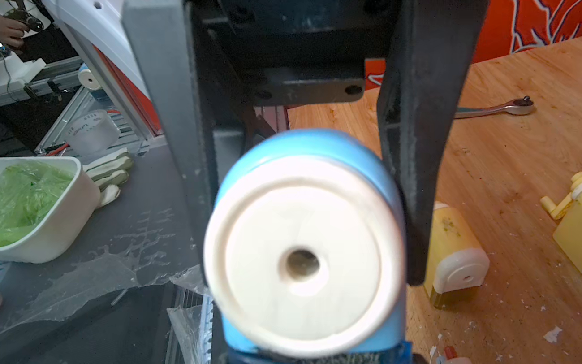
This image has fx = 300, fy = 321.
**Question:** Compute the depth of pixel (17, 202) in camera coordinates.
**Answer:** 49.9 cm, roughly.

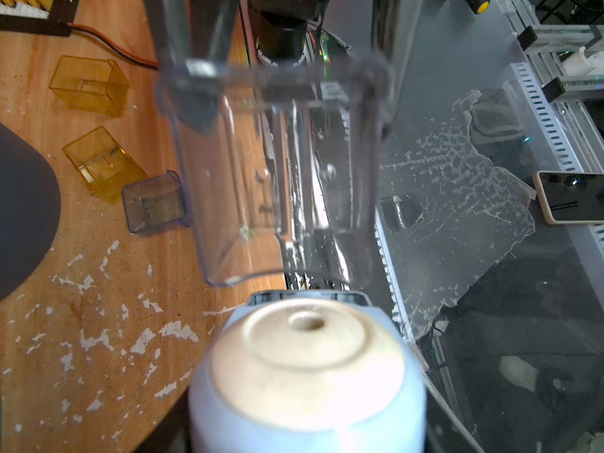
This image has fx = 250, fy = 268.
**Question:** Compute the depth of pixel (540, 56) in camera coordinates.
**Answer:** 45.8 cm, roughly.

